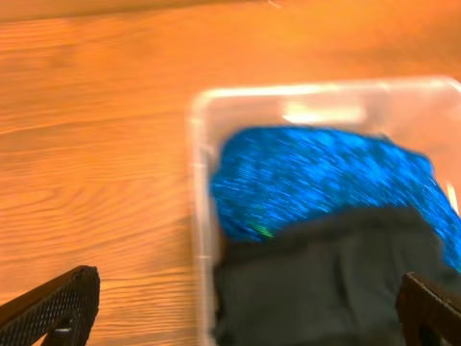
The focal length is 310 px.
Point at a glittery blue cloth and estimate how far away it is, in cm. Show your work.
Position in the image: (298, 173)
Opposite edges: (216, 172), (456, 214)
Size in the image = √((456 − 216)² + (214 − 172)²) = 244 px
Actual size ≈ 23.6 cm
Depth = focal length × actual size ÷ size in the image = 310 × 23.6 ÷ 244 = 30.0 cm
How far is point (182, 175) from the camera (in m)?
0.42
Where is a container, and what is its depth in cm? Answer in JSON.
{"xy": [413, 110], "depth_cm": 33.8}
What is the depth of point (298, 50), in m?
0.46
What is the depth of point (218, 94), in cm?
30.1
